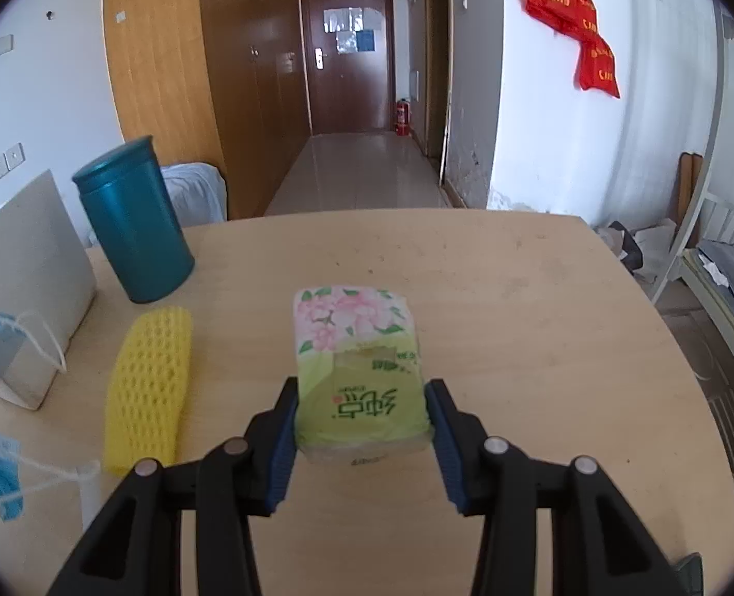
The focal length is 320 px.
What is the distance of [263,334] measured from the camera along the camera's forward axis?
0.738 ft

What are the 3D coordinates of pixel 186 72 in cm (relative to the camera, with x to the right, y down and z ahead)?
(-82.4, -104.7, 100.0)

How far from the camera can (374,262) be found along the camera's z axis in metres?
0.28

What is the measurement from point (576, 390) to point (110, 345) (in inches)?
15.03

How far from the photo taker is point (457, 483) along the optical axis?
0.07m

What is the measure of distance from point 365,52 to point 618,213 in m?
3.10

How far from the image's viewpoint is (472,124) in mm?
1425

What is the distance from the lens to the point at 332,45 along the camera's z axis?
2752 mm

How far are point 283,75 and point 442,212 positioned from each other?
2.74 m

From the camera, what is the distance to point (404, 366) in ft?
0.36

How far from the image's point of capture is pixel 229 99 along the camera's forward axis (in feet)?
4.27

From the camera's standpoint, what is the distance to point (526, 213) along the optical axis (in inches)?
13.83

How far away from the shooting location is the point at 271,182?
6.895 feet

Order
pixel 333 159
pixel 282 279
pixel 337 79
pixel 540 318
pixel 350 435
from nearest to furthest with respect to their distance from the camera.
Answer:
pixel 350 435, pixel 540 318, pixel 282 279, pixel 333 159, pixel 337 79

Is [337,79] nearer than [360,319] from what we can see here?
No

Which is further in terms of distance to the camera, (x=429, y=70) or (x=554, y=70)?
(x=429, y=70)

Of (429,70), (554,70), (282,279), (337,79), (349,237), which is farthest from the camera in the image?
(337,79)

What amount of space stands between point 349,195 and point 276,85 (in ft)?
3.78

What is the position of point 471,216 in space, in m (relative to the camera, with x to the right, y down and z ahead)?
(0.119, -0.094, 0.342)

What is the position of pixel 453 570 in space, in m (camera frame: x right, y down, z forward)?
(0.042, 0.131, 0.106)

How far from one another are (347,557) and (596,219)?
1955 millimetres

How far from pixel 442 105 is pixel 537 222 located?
2.55 metres
